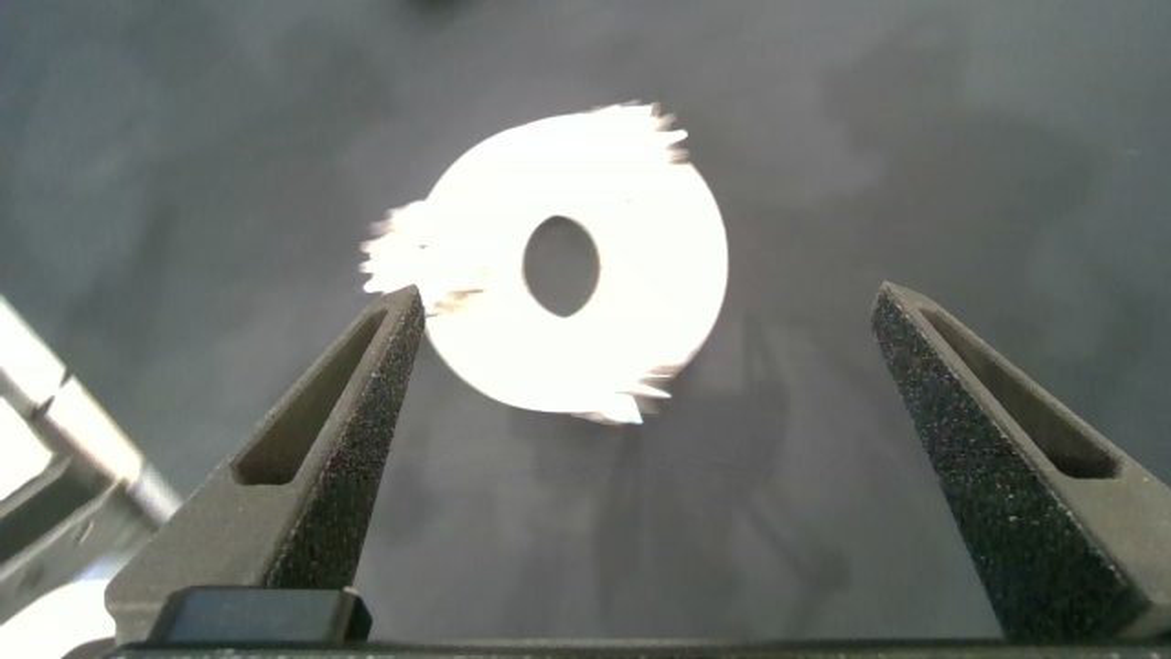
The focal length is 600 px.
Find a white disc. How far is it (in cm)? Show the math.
Location: (591, 167)
Edge pixels: (460, 376), (678, 149)
Span in the image = sqrt((678 - 460)^2 + (376 - 149)^2) = 315 px
Real span ≈ 15.2 cm
Distance = focal length * real span / span in the image = 600 * 15.2 / 315 = 29.0 cm
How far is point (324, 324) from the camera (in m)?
0.310
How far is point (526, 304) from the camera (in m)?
0.288
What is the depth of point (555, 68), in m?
0.287
